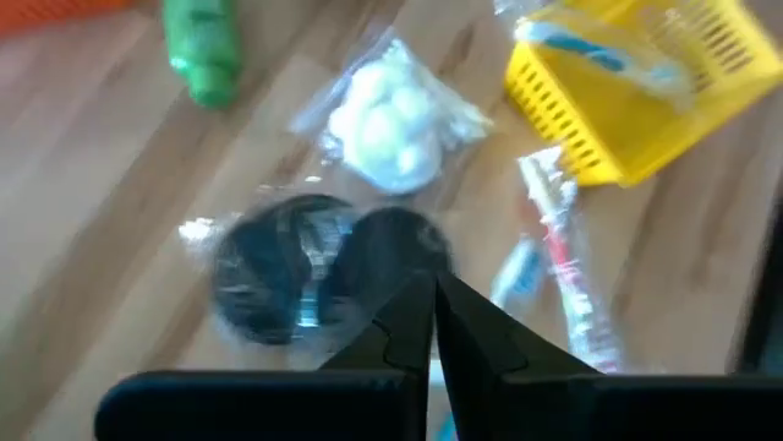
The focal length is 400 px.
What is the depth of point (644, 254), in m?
0.272
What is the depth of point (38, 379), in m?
0.204
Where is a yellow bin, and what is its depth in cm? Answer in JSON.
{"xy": [620, 129], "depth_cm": 28.6}
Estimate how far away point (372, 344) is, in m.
0.065
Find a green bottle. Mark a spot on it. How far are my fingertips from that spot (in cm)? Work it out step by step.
Where the fingertips would meet: at (430, 293), depth ≈ 11.0 cm
Green bottle: at (200, 20), depth ≈ 23.1 cm
Ahead = object depth − fingertip depth = 23.1 − 11.0 = 12.1 cm
Right of the fingertips ≈ -12.4 cm
Down from the fingertips ≈ -13.9 cm
Straight-line distance = √(ahead² + right² + down²) = √(12.1² + (-12.4)² + (-13.9)²) = 22.2 cm
